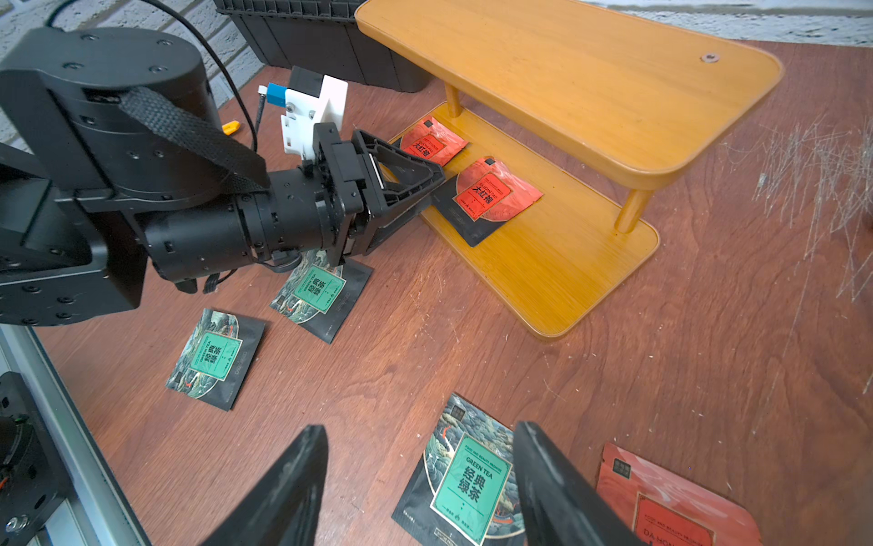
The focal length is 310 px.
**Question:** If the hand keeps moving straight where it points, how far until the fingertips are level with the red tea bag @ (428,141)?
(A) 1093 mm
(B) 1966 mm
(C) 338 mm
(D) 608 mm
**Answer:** (C)

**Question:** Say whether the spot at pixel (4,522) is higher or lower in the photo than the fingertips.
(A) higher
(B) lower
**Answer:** (B)

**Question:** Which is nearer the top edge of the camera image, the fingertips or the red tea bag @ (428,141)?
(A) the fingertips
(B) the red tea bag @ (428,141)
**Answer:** (B)

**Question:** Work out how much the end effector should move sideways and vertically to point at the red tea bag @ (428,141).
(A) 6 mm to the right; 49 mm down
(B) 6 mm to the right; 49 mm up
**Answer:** (B)

